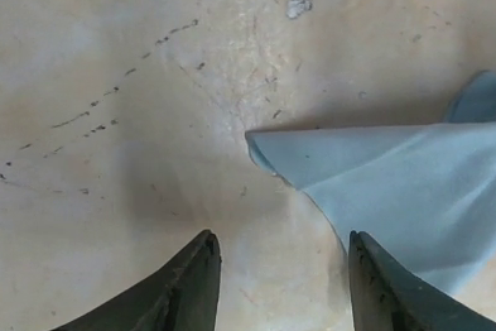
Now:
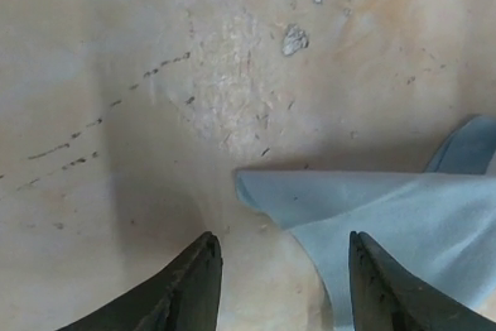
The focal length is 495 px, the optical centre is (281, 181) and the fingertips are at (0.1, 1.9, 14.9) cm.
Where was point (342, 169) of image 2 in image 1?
[352, 126]
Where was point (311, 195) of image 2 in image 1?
[323, 153]
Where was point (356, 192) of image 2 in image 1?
[367, 147]
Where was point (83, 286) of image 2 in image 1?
[111, 248]
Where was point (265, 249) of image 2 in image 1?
[282, 210]
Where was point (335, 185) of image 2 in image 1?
[346, 141]
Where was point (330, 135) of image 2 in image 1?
[338, 96]
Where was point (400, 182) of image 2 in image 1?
[409, 134]
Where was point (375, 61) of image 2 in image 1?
[379, 20]
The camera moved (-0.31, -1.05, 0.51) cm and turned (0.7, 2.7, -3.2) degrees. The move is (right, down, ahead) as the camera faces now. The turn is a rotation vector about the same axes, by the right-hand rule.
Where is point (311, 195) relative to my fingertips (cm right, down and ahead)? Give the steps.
In image 1: (323, 153)
Lens distortion: small
Corrected for the turn = (323, 153) rotated by (-0.7, -2.7, 3.2) degrees = (301, 161)
Shift in y = 161 − 195 = -34 px
Pixels from centre = 161 − 181 = -20 px
Depth = (focal length × move down − pixels from centre × move ahead) / shift = (495 × (-1.05) − (-20) × 0.51) / (-34) = (-519.75 − (-10.2)) / (-34) = -509.55 / (-34) = 15.0 cm
Right of the camera = (x − centre x) × depth / focal length = (311 − 281) × 15.0 / 495 = 0.9 cm
Down from the camera = (y − centre y) × depth / focal length = (195 − 181) × 15.0 / 495 = 0.4 cm
From the fingertips = (right, down, depth) − fingertips = (0.9, 0.4, 15.0) − (0.1, 1.9, 14.9) = (0.8, -1.5, 0.1) cm
Between the fingers? maybe
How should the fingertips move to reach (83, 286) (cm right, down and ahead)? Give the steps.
In image 1: (111, 248)
Lens distortion: small
Corrected for the turn = (111, 248) rotated by (-0.7, -2.7, 3.2) degrees = (80, 245)
Shift in y = 245 − 286 = -41 px
Pixels from centre = 245 − 181 = 64 px
Depth = (focal length × move down − pixels from centre × move ahead) / shift = (495 × (-1.05) − 64 × 0.51) / (-41) = (-519.75 − 32.64) / (-41) = -552.39 / (-41) = 13.5 cm
Right of the camera = (x − centre x) × depth / focal length = (83 − 281) × 13.5 / 495 = -5.4 cm
Down from the camera = (y − centre y) × depth / focal length = (286 − 181) × 13.5 / 495 = 2.9 cm
From the fingertips = (right, down, depth) − fingertips = (-5.4, 2.9, 13.5) − (0.1, 1.9, 14.9) = (-5.5, 1.0, -1.4) cm
Between the fingers? no
